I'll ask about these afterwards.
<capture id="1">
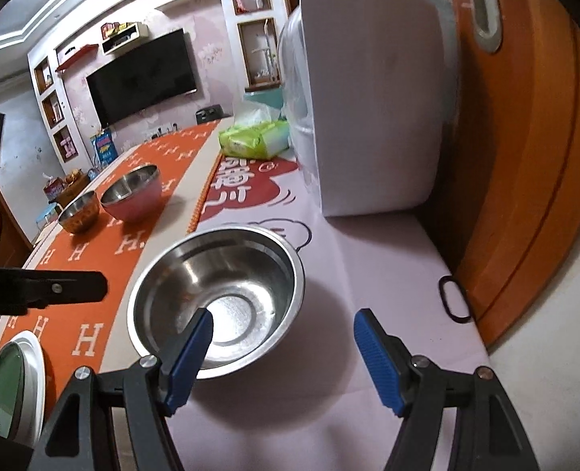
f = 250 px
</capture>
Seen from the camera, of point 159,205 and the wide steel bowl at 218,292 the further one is point 159,205.
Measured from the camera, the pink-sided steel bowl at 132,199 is 32cm away.
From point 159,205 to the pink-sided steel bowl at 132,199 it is 8cm.
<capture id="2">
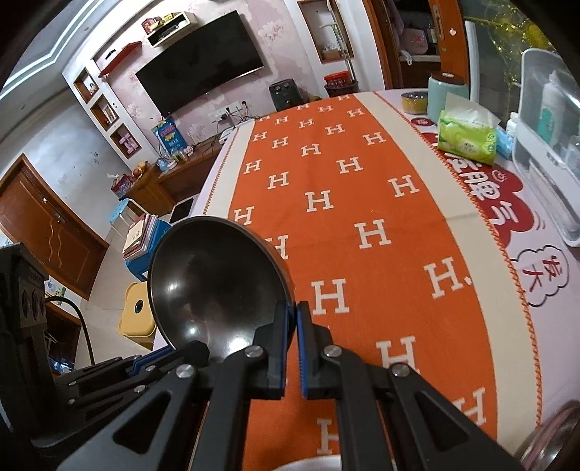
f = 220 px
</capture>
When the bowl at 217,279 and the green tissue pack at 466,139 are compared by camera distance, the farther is the green tissue pack.
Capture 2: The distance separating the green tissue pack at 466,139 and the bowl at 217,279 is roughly 46cm.
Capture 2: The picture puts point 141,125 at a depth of 167cm.
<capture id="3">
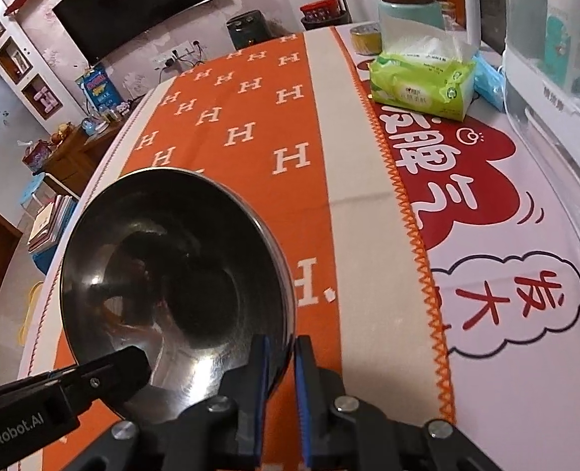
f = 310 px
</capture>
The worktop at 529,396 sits 15cm from the camera.
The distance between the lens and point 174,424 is 6cm.
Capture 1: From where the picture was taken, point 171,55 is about 147cm away.
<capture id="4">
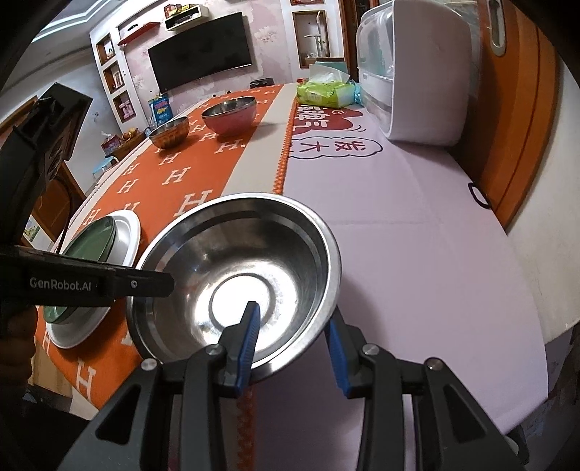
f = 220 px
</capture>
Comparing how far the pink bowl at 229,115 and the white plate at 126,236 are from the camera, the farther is the pink bowl.
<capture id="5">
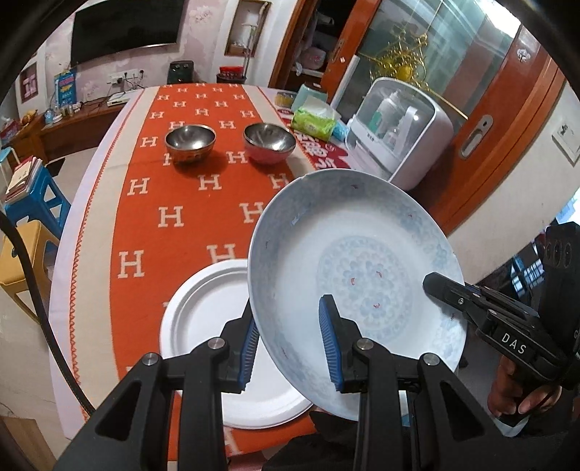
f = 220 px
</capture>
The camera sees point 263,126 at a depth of 47cm.
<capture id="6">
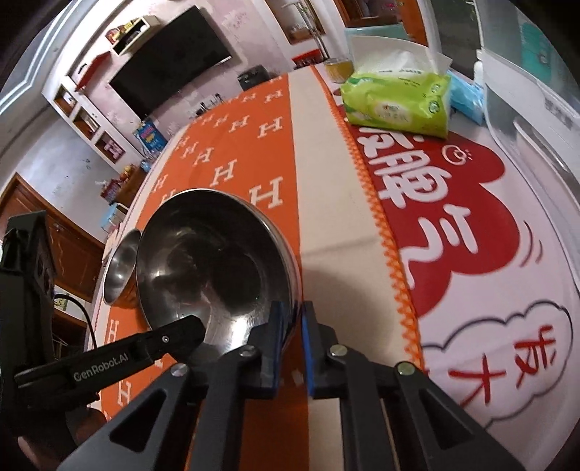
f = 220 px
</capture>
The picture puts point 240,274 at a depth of 16cm.
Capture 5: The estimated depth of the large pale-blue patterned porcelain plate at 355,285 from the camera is 15cm.
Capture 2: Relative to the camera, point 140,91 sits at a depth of 136cm.
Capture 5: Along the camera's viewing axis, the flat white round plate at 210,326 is 26cm out.
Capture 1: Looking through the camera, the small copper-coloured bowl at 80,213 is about 35cm away.
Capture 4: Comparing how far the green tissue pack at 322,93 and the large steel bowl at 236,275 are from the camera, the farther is the green tissue pack.
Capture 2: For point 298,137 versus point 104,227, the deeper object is point 104,227.
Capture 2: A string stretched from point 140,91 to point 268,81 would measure 128cm.
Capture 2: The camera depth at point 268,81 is 150cm.
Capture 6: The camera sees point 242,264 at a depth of 16cm.
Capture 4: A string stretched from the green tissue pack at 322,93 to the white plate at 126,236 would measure 53cm.
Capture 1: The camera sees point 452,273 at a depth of 22cm.
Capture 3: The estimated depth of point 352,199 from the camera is 30cm.
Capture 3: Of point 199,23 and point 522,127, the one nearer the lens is point 522,127.
